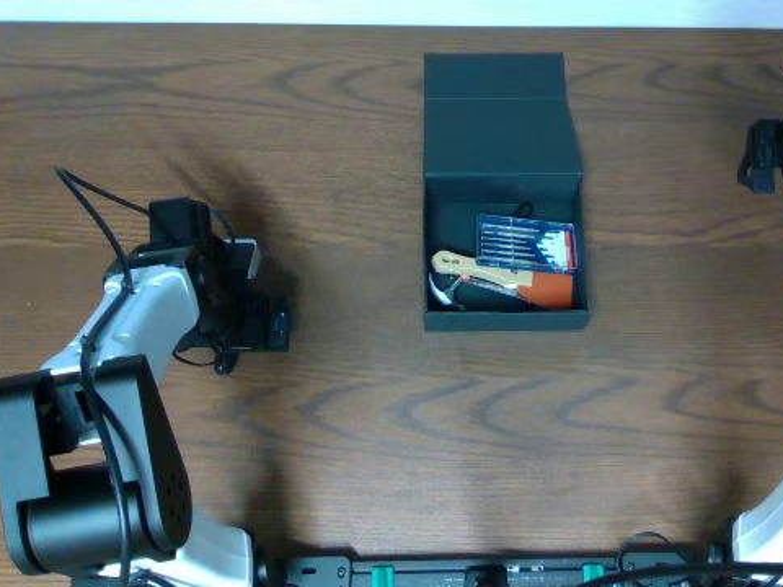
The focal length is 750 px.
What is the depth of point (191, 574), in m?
0.571
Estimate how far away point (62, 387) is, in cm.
47.4
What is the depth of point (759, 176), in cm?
70.4
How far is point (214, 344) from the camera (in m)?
0.821
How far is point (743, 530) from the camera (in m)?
0.685
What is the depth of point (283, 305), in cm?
85.5
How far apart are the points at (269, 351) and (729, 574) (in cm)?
52.5
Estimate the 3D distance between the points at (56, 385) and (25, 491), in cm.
6.6
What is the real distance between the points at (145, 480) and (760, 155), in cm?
58.5
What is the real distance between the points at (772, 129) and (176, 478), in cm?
59.3
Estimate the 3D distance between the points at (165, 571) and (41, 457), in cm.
14.5
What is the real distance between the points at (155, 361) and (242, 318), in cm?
26.7
